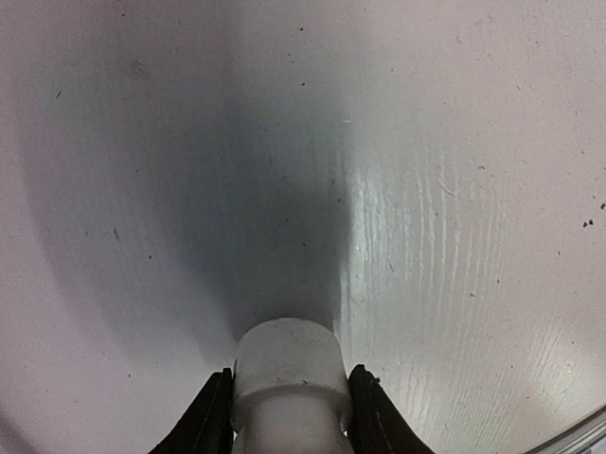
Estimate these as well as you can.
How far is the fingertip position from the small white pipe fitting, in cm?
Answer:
~2.8 cm
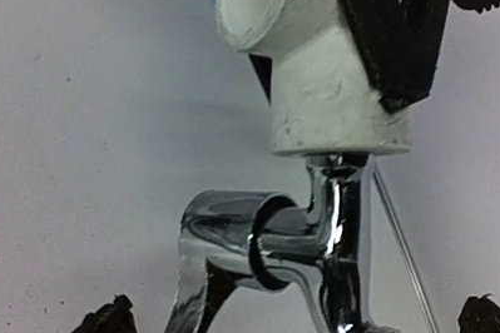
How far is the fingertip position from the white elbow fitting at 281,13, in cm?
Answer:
~7.4 cm
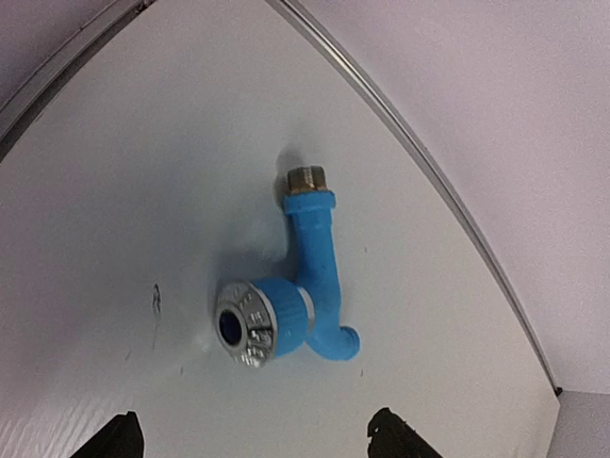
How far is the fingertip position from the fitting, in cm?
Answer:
~5.6 cm
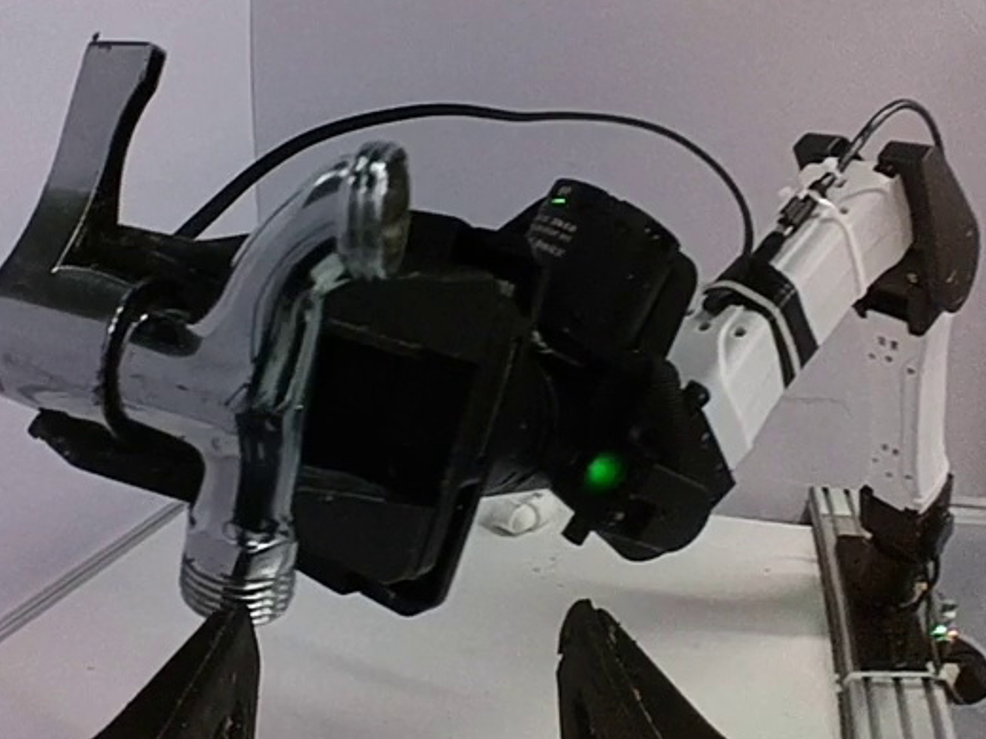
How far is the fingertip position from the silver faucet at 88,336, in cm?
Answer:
~7.3 cm
